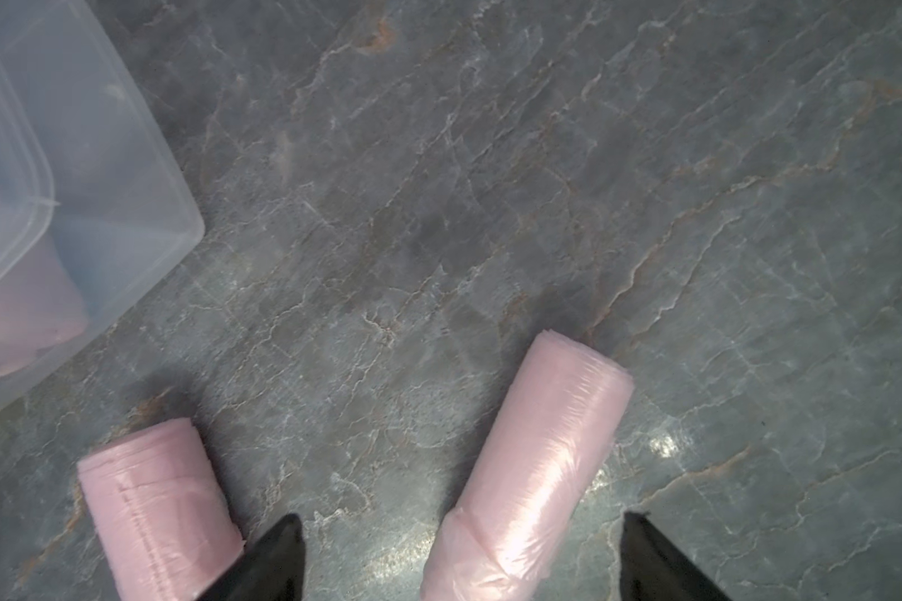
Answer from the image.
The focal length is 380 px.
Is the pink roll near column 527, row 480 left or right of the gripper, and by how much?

About 2.9 centimetres to the right, I think.

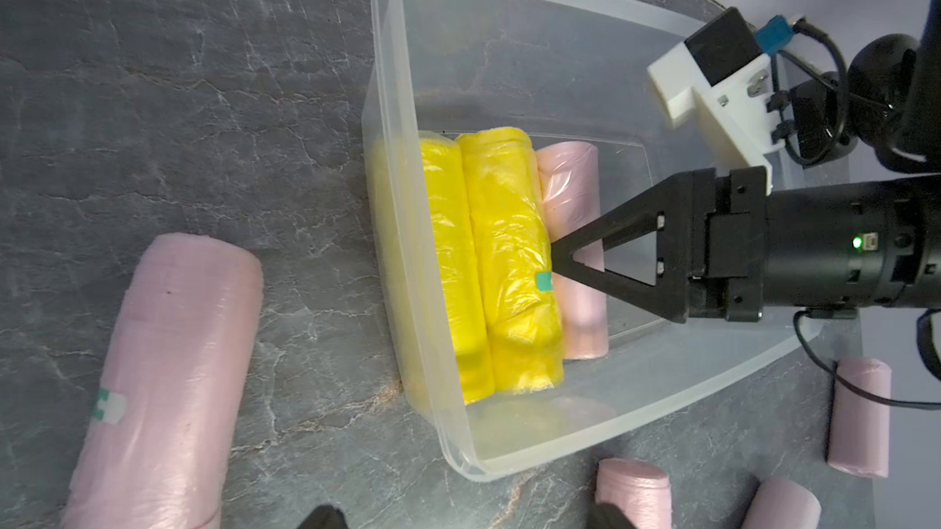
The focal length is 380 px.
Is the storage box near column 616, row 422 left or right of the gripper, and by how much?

About 7.6 centimetres to the right, I think.

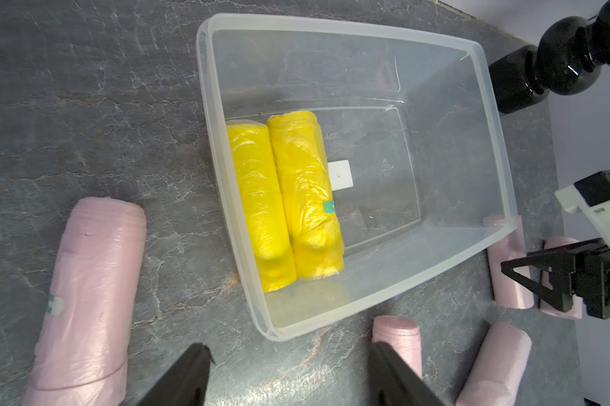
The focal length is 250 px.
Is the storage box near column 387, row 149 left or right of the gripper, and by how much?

About 13.7 centimetres to the right, I think.

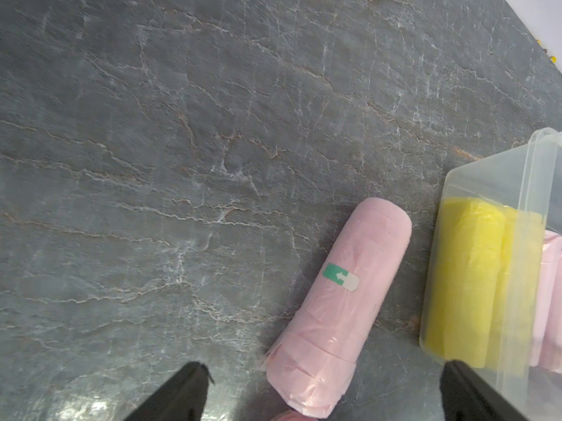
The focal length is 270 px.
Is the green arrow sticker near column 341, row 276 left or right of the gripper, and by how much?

About 1.5 centimetres to the right, I think.

